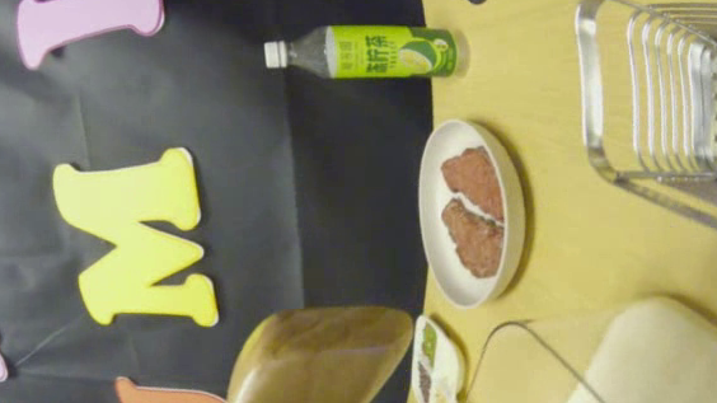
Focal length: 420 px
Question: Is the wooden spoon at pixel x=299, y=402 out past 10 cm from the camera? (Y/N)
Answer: N

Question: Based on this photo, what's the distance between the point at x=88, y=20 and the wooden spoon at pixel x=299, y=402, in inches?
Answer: 28.5 in

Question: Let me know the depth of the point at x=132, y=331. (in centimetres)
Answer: 65.7 cm

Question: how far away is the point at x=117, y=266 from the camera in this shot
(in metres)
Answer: 0.635 m

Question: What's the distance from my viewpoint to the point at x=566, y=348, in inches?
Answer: 11.5 in

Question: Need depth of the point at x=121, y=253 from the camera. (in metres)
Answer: 0.632 m

